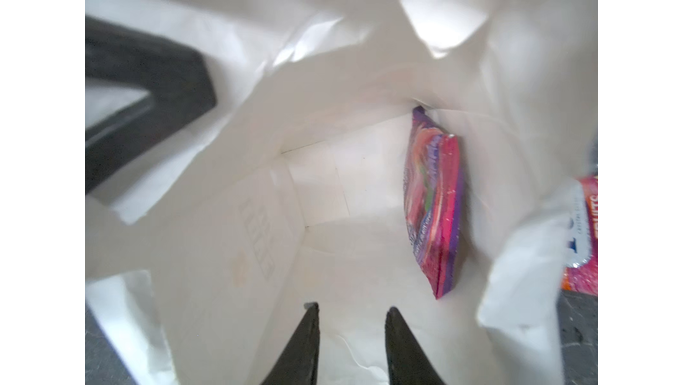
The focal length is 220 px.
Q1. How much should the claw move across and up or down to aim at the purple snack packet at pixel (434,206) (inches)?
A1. 2.6 inches to the right, 0.1 inches up.

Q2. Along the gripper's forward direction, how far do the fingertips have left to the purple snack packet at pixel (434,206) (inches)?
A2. 3.3 inches.

